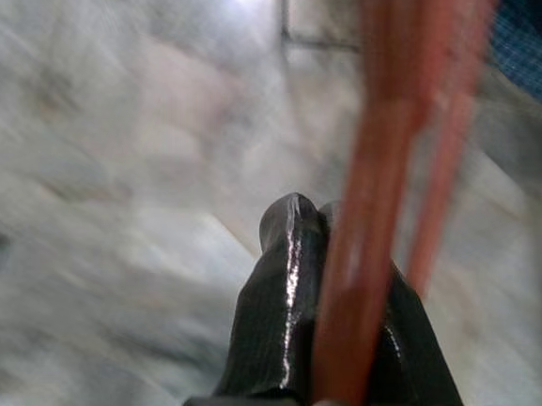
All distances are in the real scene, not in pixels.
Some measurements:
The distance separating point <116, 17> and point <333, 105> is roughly 27.3 in.
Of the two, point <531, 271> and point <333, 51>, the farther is point <333, 51>.
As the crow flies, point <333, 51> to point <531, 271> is 27.5 in.
